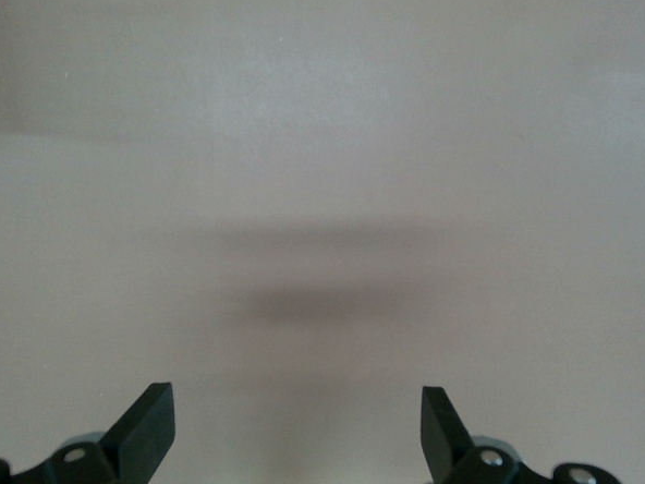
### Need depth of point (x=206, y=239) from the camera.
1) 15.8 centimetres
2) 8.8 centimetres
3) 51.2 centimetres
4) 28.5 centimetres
3

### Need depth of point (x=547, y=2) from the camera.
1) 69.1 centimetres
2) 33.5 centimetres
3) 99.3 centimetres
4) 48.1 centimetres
4

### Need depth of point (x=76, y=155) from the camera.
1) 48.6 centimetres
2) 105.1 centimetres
1

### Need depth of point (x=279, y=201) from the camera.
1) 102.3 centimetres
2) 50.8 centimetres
2

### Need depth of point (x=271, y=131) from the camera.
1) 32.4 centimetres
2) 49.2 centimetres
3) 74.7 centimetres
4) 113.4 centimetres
2

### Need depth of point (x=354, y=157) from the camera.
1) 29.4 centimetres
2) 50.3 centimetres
2

